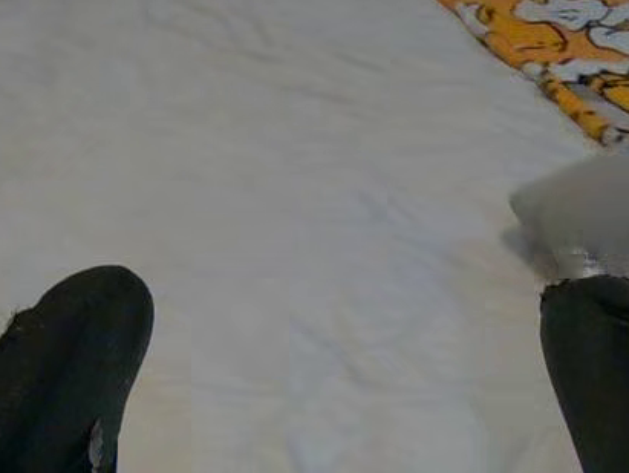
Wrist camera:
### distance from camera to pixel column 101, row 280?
9.1 centimeters

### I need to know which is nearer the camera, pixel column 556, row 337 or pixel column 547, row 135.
pixel column 556, row 337

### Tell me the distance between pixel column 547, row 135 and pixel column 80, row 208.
43.7 centimeters

